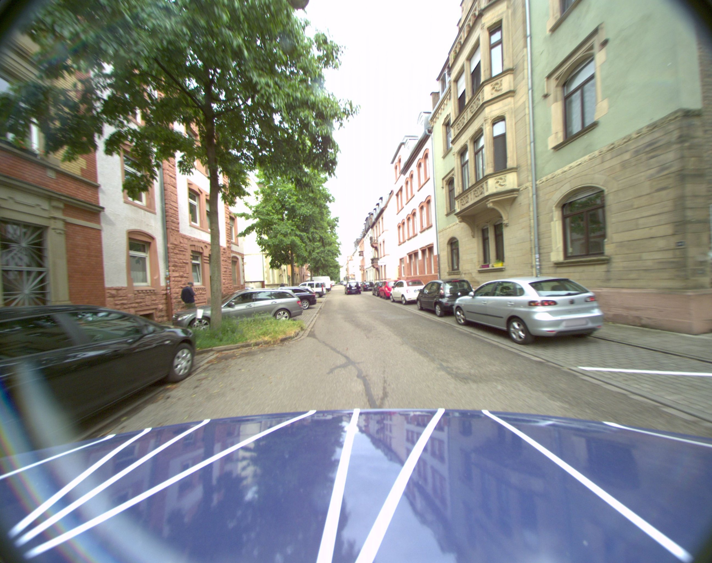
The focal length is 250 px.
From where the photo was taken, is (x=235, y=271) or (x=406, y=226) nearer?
(x=235, y=271)

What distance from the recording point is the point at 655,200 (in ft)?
18.1

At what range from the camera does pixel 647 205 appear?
566 centimetres

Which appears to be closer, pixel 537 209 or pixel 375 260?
pixel 537 209

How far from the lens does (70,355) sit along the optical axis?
2733 mm

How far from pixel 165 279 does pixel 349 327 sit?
8883mm

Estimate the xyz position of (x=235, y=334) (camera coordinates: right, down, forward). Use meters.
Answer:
(-3.35, 1.40, 6.89)

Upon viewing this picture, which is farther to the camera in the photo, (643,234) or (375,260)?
(375,260)

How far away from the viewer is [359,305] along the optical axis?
17535mm

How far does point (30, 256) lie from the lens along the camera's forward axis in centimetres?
673

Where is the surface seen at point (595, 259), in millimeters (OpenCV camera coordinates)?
(6761, -709, 7092)

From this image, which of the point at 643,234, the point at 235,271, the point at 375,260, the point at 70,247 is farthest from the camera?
the point at 375,260

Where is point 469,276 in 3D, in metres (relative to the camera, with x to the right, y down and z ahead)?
(5.87, -0.39, 13.08)

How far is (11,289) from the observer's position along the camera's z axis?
617cm

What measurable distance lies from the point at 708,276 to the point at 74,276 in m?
15.9

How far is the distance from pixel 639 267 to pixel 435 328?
199 inches

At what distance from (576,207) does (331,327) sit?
9.98 metres

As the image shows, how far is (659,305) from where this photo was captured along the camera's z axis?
5.50 meters

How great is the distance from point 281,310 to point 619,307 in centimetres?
1016

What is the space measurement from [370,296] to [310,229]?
9244 mm

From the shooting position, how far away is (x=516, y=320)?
5398mm

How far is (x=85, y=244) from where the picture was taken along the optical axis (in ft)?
26.1

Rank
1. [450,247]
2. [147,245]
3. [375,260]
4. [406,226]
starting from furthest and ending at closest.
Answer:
[375,260] > [406,226] > [450,247] > [147,245]
